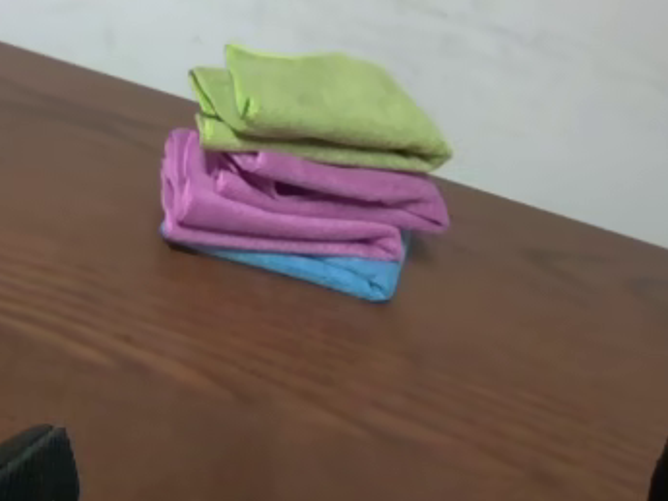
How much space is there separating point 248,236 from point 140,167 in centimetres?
13.7

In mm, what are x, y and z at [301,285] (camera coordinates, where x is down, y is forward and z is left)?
(22, 409, 21)

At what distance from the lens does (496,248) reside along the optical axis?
0.525 meters

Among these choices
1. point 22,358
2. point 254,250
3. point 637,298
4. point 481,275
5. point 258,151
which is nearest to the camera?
point 22,358

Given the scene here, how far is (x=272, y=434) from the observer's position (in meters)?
0.303

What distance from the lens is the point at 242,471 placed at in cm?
28.2

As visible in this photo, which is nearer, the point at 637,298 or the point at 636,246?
the point at 637,298

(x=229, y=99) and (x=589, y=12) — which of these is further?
(x=589, y=12)

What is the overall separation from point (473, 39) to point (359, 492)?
44.0 cm

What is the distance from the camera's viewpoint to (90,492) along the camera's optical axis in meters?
0.255

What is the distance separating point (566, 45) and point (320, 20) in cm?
23.1

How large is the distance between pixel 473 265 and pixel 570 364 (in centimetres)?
11.1

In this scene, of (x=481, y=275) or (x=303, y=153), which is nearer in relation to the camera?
(x=303, y=153)

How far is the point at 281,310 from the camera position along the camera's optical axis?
38.3cm

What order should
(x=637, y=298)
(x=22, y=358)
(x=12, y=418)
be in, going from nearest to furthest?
(x=12, y=418)
(x=22, y=358)
(x=637, y=298)

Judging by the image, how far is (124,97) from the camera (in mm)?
576

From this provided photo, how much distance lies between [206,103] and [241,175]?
0.052 metres

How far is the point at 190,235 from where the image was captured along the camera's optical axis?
0.390 metres

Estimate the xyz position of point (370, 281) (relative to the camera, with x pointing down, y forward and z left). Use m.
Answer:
(0.020, 0.412, -0.024)

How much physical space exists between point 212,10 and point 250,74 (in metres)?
0.236

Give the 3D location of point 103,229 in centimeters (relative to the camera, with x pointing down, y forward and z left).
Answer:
(-1.4, 40.2, 14.5)

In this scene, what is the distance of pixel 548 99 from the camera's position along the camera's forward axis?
598 mm

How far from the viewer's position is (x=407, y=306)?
421 millimetres
